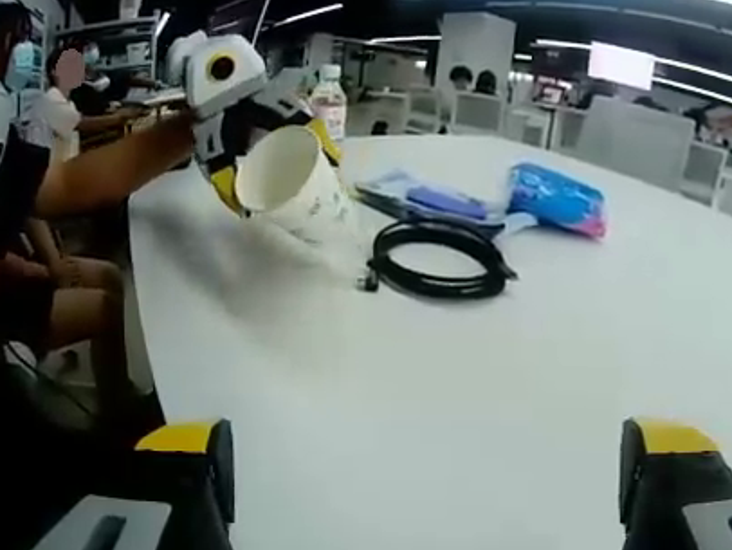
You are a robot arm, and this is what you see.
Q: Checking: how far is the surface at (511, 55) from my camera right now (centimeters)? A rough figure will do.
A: 399 cm
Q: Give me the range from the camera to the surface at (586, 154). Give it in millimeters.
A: 1338 mm
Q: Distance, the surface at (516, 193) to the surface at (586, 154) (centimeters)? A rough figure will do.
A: 122 cm
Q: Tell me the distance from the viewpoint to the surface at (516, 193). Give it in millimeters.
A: 445 mm
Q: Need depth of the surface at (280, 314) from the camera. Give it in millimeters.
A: 261 mm
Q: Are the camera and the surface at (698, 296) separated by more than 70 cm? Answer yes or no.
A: no
